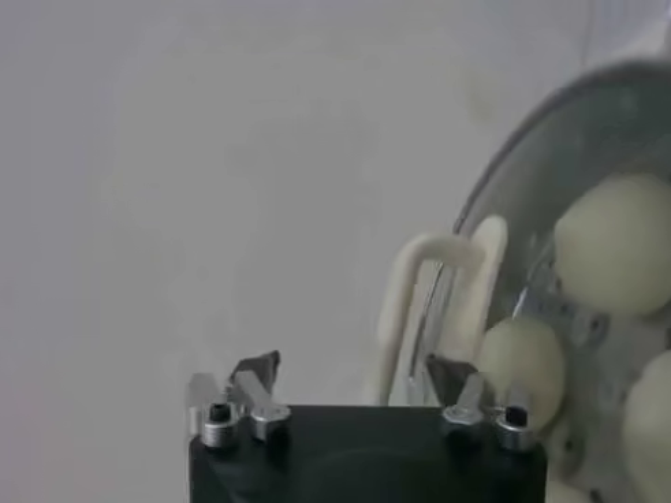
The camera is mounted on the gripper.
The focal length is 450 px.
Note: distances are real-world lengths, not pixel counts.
* **Distance (the spot at <416, 146>, the spot at <146, 89>):** 14.8 in
* **Distance (the spot at <446, 183>, the spot at <149, 208>):** 15.9 in
* **Distance (the spot at <176, 218>, the spot at <399, 127>):** 13.0 in
* **the spot at <295, 120> depth value:** 24.5 in
* **the spot at <146, 89> z-depth:** 23.6 in
* **viewer distance to the spot at <416, 146>:** 25.3 in
* **distance from camera to the spot at <399, 127>:** 25.3 in
* **the spot at <176, 218> distance from viewpoint:** 23.0 in
